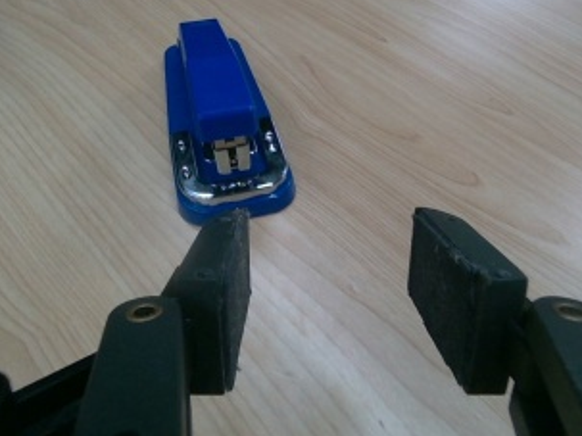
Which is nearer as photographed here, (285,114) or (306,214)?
(306,214)

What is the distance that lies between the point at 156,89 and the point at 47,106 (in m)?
0.063

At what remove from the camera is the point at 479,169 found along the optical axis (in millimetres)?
222

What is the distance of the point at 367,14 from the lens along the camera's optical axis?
30.5 centimetres

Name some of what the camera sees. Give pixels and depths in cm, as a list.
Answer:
- blue stapler (219, 125): 16.2 cm

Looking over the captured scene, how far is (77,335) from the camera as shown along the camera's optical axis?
0.560 feet

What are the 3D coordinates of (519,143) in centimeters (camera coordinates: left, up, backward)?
(-13.0, 4.3, -23.4)

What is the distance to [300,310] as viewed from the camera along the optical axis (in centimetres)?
17.7

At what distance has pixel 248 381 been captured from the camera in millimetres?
161

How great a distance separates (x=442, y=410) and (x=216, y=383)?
0.114 metres

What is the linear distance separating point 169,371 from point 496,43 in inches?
12.37

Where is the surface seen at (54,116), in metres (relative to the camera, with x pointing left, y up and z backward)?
(0.136, 0.059, -0.242)

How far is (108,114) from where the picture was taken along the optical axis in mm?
243

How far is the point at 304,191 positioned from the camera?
0.213 m

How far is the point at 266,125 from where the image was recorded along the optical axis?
21.5 cm

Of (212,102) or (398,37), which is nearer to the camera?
(212,102)

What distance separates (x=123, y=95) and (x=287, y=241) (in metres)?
0.142

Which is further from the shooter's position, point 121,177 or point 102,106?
point 102,106
